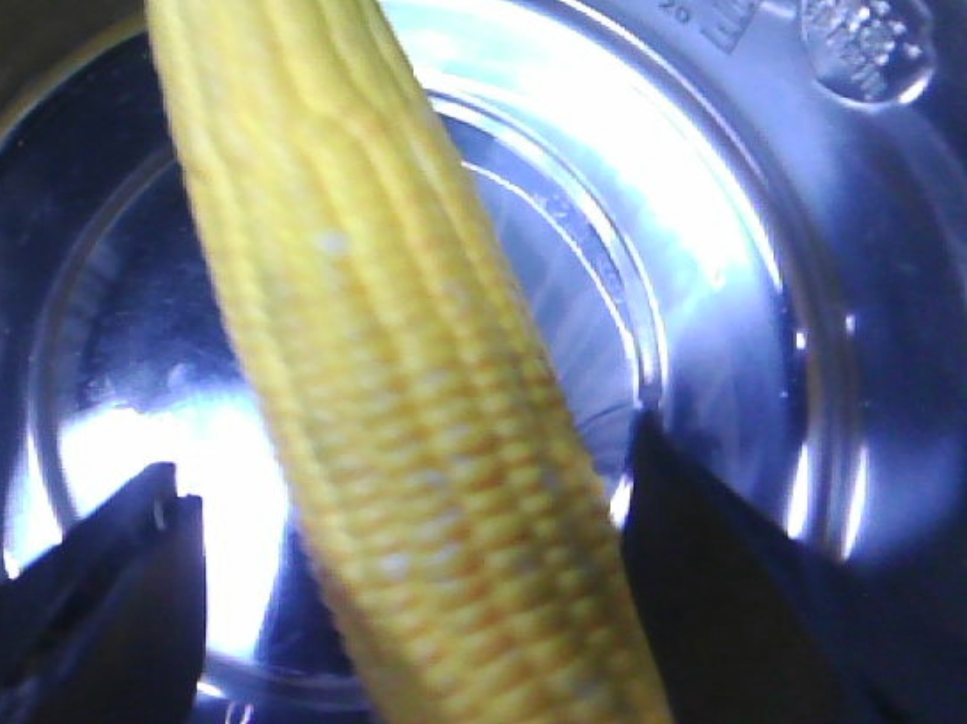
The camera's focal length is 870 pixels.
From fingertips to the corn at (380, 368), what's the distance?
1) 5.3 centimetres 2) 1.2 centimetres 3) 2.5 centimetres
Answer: 3
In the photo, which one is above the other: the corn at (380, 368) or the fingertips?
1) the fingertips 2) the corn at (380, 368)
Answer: 2
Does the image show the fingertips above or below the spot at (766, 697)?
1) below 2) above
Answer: 2
